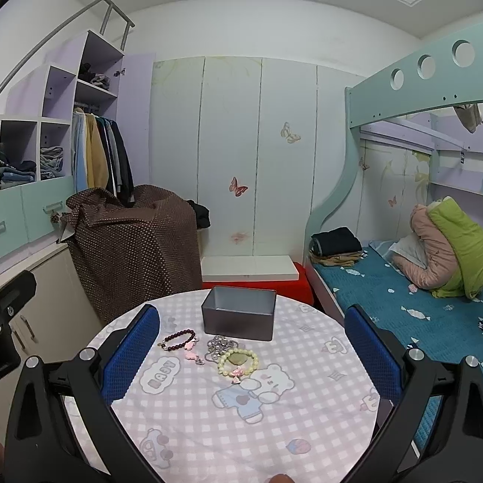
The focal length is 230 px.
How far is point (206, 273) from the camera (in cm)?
139.2
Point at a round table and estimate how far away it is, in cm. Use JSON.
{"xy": [290, 426], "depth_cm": 24.4}
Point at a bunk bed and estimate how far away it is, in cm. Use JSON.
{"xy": [419, 297], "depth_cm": 99.1}
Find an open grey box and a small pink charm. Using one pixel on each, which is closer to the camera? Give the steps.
Open grey box: at (239, 314), depth ~ 41.7 cm
Small pink charm: at (193, 356), depth ~ 37.8 cm
Comparison: 37.8 < 41.7
Closer: small pink charm
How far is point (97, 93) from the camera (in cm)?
96.7
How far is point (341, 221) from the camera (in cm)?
160.3
